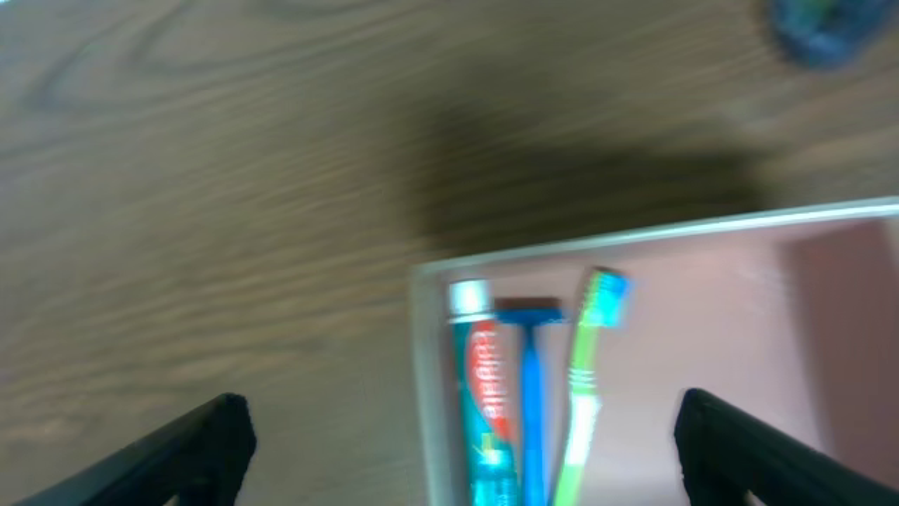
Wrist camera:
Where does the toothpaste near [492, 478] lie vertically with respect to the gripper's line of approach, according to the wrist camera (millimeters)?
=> Estimate: 144mm down.
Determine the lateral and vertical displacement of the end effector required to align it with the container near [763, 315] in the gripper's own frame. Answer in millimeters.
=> The sideways and vertical offset from the gripper's axis to the container near [763, 315] is 172mm to the right and 69mm down.
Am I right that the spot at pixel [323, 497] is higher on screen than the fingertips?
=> No.
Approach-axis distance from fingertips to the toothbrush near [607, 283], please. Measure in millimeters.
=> Something like 157mm.
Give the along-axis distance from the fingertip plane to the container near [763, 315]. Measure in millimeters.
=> Roughly 140mm ahead of the tips.
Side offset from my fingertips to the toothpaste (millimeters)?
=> Roughly 22mm to the right for the toothpaste.
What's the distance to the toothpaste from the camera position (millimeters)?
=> I'd estimate 245mm.
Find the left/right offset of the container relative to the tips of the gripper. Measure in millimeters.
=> 172mm to the right to line up with the container.
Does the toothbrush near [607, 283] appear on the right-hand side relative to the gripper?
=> yes
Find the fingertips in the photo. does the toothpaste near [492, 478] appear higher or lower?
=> In the photo, the toothpaste near [492, 478] appears lower than the fingertips.
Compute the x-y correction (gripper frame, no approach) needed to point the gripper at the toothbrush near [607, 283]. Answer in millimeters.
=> In gripper coordinates, pointing the fingers straight at the toothbrush near [607, 283] calls for a shift of 89mm to the right and 58mm down.
